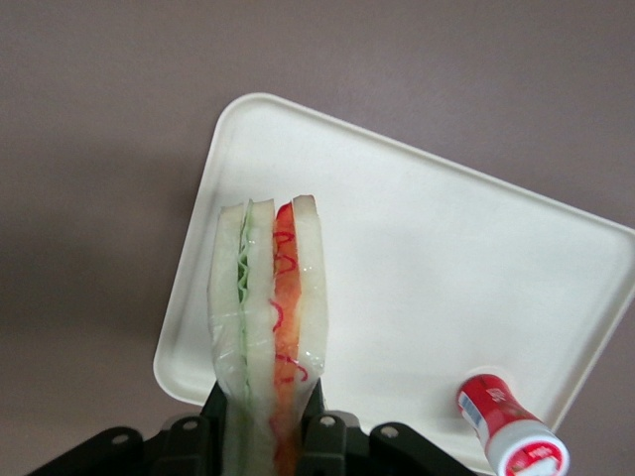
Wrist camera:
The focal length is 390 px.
Between the sandwich near (268,328) and the tray near (446,258), the one more in the foreground is the sandwich.
As the crow flies, the spot at pixel (242,198) to the sandwich near (268,328) is 188 mm.
The depth of the spot at pixel (417,388) is 362 mm.
In this photo, of the spot at pixel (224,366) and the small red bottle near (510,436), the more distant one is the small red bottle near (510,436).
The spot at pixel (585,259) appears at a camera distance of 341 mm.
The depth of the spot at pixel (370,262) is 327 mm.
